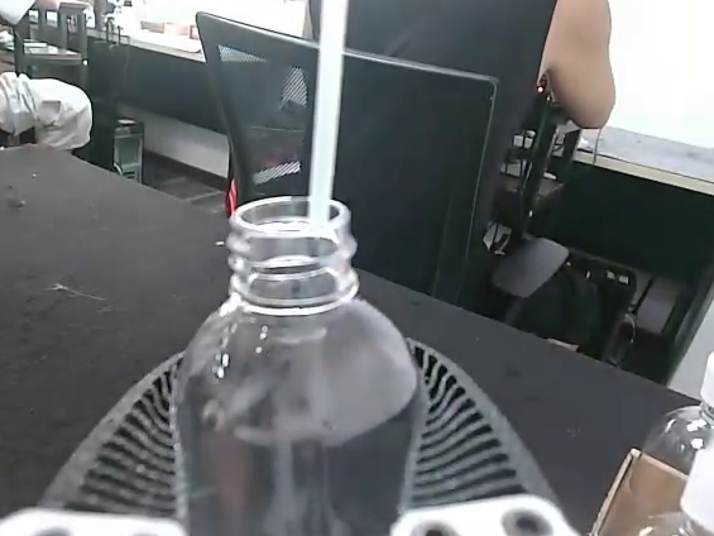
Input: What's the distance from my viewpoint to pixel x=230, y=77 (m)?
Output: about 0.814 meters
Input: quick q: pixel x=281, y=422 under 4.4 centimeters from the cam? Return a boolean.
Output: false
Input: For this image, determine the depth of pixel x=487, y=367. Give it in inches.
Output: about 14.9 inches
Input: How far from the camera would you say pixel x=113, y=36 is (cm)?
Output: about 177.7 centimeters
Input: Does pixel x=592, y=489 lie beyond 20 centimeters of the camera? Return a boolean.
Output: true
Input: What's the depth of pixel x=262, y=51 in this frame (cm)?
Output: about 77.3 centimeters
